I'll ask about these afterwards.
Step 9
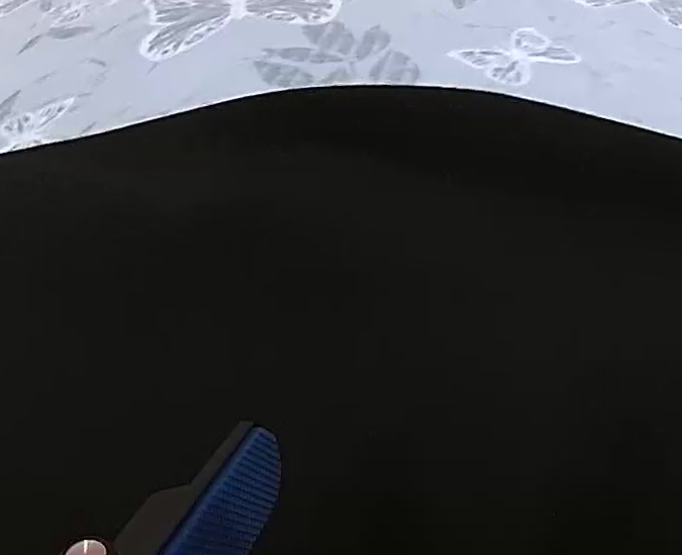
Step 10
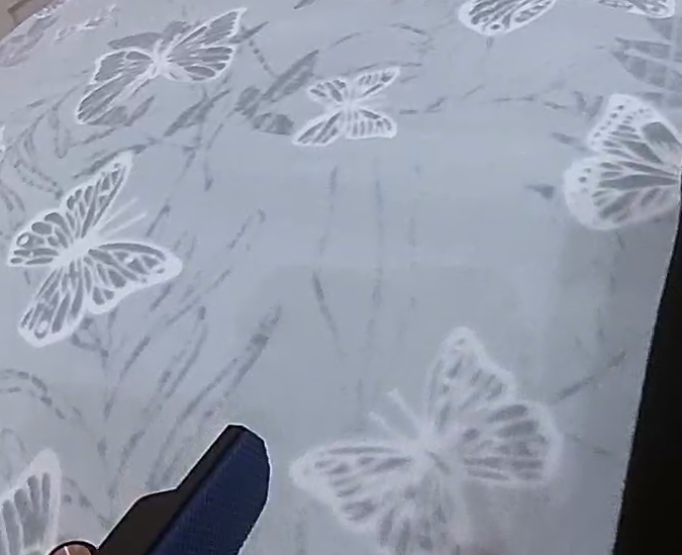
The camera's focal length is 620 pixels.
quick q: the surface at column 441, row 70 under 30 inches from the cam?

Yes

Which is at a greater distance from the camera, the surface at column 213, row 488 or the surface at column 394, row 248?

The surface at column 394, row 248

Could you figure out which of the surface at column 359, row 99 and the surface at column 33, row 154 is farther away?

The surface at column 33, row 154

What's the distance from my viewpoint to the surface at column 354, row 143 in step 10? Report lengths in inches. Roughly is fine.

11 inches

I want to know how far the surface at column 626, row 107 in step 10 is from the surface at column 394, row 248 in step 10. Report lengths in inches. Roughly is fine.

5 inches

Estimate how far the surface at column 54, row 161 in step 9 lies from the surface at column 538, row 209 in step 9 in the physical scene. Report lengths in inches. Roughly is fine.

8 inches

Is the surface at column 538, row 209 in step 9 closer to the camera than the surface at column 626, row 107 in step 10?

Yes

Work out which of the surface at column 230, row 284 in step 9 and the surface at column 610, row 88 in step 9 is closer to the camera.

The surface at column 230, row 284 in step 9

